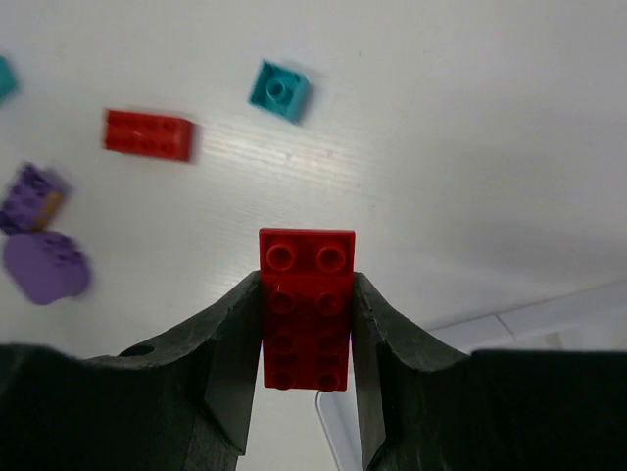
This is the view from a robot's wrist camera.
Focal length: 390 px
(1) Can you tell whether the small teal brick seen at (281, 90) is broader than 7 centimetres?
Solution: Nope.
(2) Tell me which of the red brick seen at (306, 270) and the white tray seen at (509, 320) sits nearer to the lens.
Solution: The red brick.
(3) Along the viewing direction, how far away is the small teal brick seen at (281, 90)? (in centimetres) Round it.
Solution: 27 centimetres.
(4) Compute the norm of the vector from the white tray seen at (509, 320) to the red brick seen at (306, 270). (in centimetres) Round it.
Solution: 19 centimetres.
